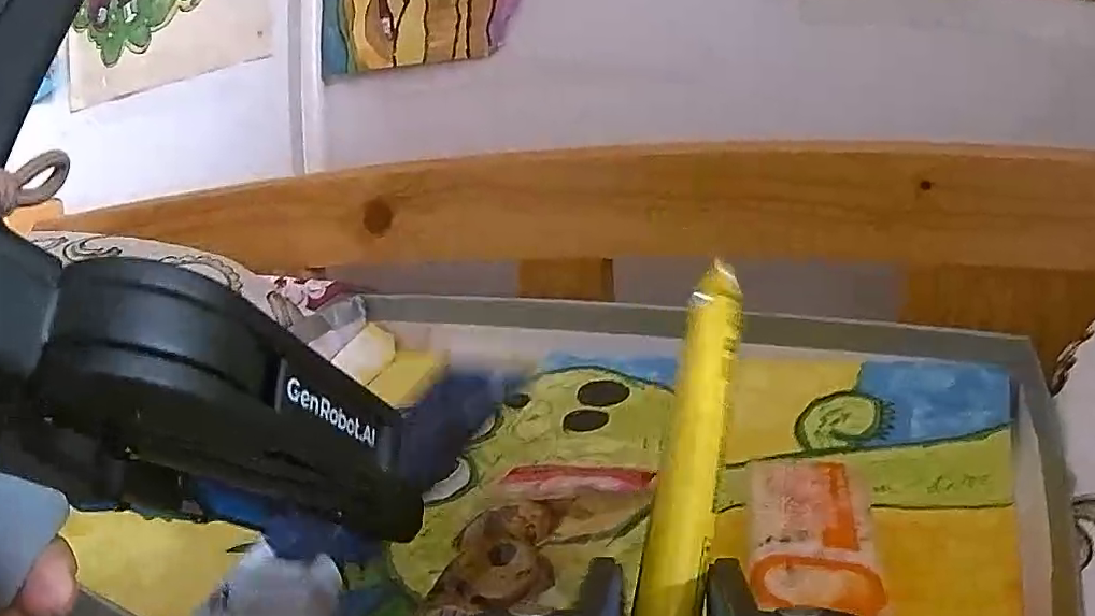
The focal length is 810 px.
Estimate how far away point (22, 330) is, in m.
0.091
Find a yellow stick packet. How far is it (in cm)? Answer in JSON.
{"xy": [691, 505], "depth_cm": 12.9}
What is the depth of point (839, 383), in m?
0.343
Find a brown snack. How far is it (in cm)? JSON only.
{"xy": [497, 559], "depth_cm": 22.8}
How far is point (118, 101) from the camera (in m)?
0.528
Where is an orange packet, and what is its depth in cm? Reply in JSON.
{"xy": [809, 527], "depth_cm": 21.6}
